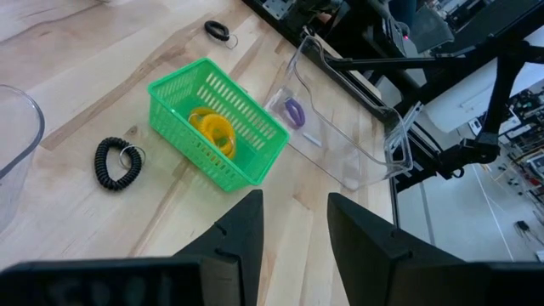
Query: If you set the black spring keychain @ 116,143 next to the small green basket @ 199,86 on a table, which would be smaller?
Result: black spring keychain
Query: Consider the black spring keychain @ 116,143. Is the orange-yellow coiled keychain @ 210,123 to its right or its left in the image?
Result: right
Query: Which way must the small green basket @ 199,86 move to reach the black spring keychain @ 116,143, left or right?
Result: left
